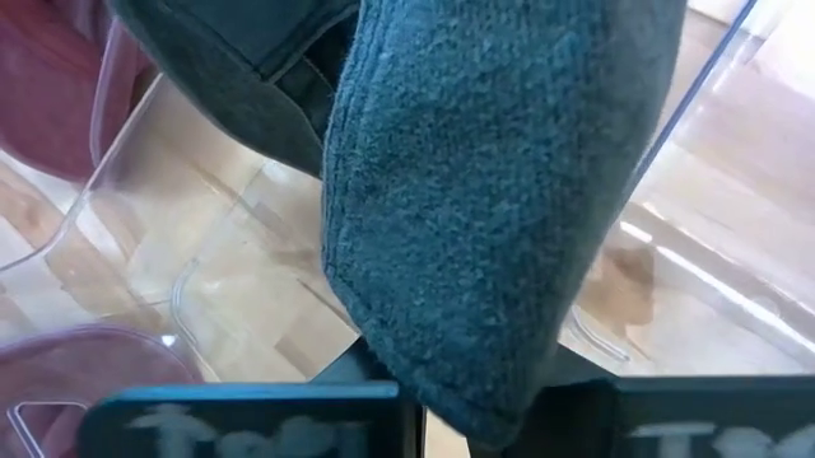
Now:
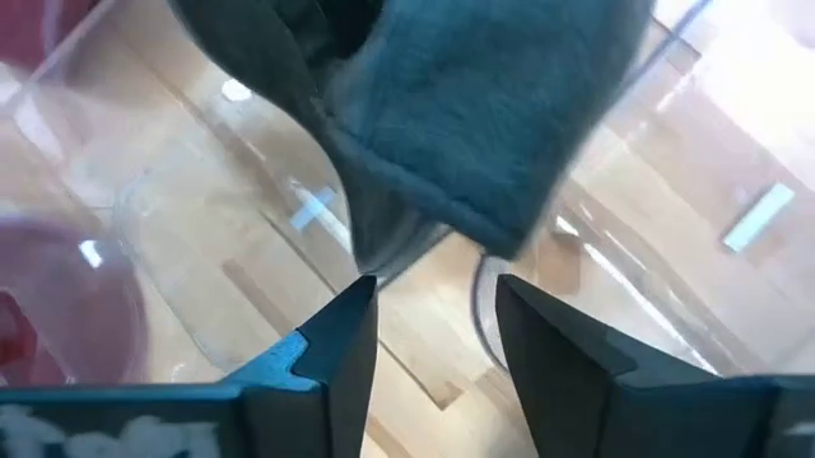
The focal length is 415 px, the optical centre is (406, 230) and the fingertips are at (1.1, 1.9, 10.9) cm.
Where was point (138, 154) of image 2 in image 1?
[186, 244]
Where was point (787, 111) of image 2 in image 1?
out of view
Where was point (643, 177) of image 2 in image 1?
[714, 183]
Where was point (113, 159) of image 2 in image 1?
[165, 253]
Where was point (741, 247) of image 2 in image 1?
out of view
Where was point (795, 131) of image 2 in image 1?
out of view
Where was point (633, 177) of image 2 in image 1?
[700, 187]
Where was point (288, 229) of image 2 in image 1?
[331, 298]
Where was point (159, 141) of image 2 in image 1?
[204, 229]
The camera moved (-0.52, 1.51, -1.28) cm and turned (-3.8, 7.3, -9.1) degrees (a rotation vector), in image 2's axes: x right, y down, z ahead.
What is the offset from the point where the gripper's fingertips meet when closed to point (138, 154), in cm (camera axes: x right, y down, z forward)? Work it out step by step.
Match in image 1: (186, 244)
Lens distortion: small, but the shift is too small to rely on once the turn is undone
Estimated depth ≈ 26.9 cm
Right of the camera ≈ -17.6 cm
Down from the camera ≈ -5.0 cm
From the fingertips = (right, down, depth) − fingertips = (-17.6, -5.0, 26.9) − (1.1, 1.9, 10.9) = (-18.7, -6.9, 16.0) cm
If I closed now, would that point be between the fingertips? no
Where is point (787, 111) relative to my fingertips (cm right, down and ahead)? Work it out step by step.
Match in image 1: out of view, so can't triangulate
Estimated depth ≈ 20.4 cm
Right of the camera ≈ 19.0 cm
Down from the camera ≈ -5.9 cm
From the fingertips = (right, down, depth) − fingertips = (19.0, -5.9, 20.4) − (1.1, 1.9, 10.9) = (17.9, -7.8, 9.5) cm
If I closed now, would that point be between the fingertips? no
